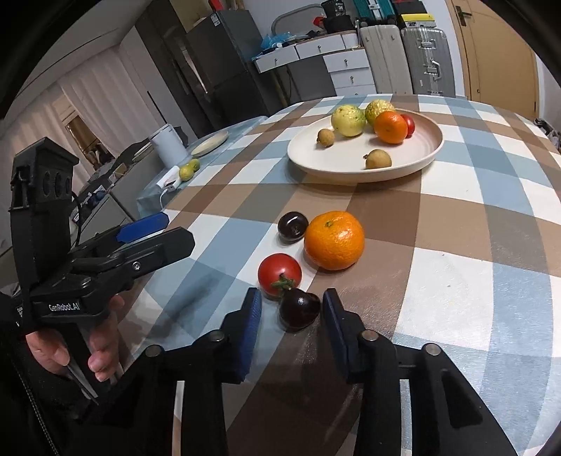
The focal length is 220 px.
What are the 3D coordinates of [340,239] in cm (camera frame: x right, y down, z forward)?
(3.8, -0.2, 16.1)

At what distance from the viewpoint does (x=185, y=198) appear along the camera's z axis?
42.5cm

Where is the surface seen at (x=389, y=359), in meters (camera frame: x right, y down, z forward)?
(0.035, 0.041, 0.062)

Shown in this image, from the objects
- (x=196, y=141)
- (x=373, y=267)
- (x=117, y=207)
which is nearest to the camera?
(x=373, y=267)

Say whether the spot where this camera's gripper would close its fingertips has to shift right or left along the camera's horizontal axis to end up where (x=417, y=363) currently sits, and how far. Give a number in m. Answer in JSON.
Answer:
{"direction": "right", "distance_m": 0.049}

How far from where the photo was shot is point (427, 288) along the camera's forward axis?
0.144 m

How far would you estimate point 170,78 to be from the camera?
2.422m

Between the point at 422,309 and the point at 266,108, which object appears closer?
the point at 422,309

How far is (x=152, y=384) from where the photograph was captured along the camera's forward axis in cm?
4.8

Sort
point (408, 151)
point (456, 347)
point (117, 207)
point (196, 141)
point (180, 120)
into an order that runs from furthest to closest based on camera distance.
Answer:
point (180, 120)
point (196, 141)
point (117, 207)
point (408, 151)
point (456, 347)

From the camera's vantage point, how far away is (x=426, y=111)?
346mm

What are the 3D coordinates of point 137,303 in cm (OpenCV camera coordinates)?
(-23.2, 9.2, 25.6)

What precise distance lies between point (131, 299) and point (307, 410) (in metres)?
0.309

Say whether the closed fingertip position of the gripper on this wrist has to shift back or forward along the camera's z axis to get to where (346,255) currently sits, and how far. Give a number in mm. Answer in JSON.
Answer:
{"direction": "forward", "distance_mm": 33}

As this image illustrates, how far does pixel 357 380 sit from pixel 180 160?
146.8cm

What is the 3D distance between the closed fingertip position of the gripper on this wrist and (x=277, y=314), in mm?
59

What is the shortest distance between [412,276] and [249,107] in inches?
120.13

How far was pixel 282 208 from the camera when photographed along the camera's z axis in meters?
0.274

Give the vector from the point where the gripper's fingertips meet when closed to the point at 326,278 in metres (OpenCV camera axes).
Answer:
(0.031, -0.005, 0.055)

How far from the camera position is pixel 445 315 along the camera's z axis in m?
0.124

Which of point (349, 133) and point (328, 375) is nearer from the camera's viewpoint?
point (328, 375)

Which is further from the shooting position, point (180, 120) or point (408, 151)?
point (180, 120)

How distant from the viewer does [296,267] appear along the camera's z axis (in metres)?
0.175

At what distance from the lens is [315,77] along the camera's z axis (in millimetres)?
2266

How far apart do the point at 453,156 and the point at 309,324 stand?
298 millimetres

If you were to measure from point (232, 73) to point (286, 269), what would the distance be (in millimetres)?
3017

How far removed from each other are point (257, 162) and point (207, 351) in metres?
0.391
